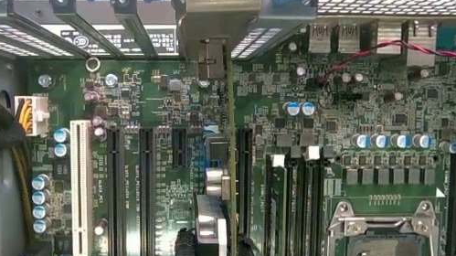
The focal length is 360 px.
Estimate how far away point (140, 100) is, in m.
0.228
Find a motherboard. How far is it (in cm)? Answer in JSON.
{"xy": [345, 147], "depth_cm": 23.4}
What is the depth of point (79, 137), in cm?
21.7
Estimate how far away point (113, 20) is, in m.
0.135
